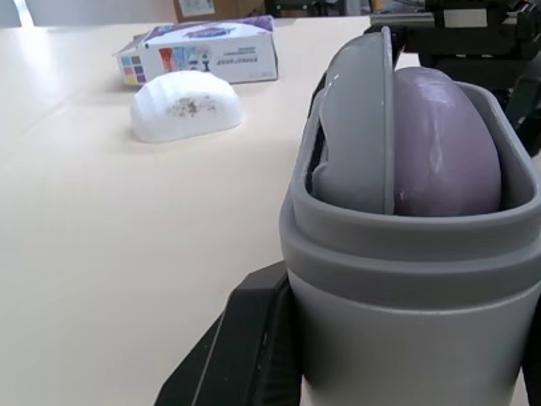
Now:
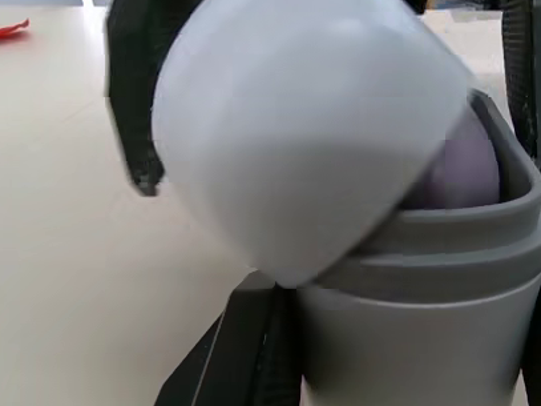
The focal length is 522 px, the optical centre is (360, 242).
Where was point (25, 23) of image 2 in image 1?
out of view
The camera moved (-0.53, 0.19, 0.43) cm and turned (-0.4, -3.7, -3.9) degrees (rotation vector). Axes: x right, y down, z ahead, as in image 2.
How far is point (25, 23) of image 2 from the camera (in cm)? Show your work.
In image 1: out of view, so can't triangulate
Depth by eye ≈ 51.6 cm
